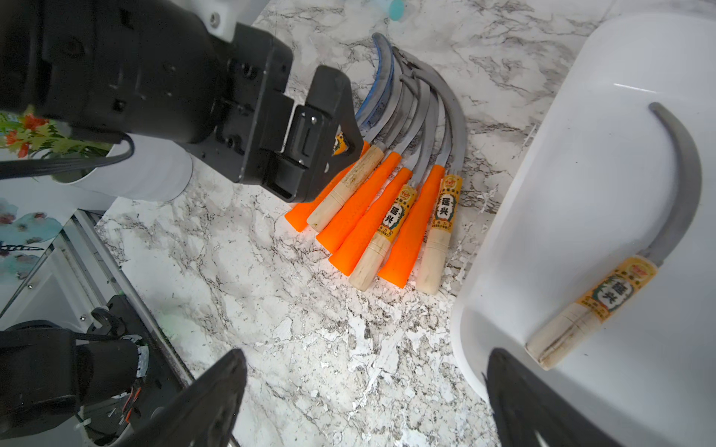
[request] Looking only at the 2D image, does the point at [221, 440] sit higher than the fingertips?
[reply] Nope.
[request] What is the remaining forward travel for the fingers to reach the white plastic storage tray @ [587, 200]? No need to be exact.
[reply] Something like 18 centimetres.
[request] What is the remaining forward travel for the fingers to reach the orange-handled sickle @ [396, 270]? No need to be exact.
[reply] Something like 16 centimetres.
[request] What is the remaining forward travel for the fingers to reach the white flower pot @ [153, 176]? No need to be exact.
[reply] Something like 28 centimetres.
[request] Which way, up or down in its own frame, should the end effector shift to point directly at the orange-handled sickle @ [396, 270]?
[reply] Go down.
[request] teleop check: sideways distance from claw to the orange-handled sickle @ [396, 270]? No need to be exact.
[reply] My estimate is 4 centimetres to the right.
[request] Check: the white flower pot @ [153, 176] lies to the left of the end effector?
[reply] yep
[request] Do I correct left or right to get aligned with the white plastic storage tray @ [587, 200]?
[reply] Right for the white plastic storage tray @ [587, 200].
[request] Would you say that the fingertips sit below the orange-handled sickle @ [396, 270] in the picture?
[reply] Yep.
